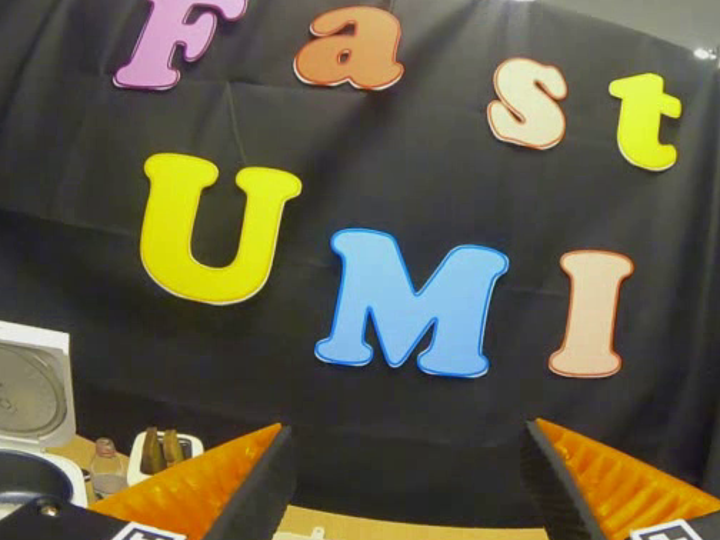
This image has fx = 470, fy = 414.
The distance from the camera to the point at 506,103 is ninety centimetres.
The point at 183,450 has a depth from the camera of seventy-one centimetres.
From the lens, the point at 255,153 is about eighty-seven centimetres away.
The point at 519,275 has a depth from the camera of ninety centimetres.
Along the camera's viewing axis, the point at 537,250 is ninety centimetres out.
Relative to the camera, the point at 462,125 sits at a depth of eighty-nine centimetres.
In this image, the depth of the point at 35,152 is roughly eighty-five centimetres.
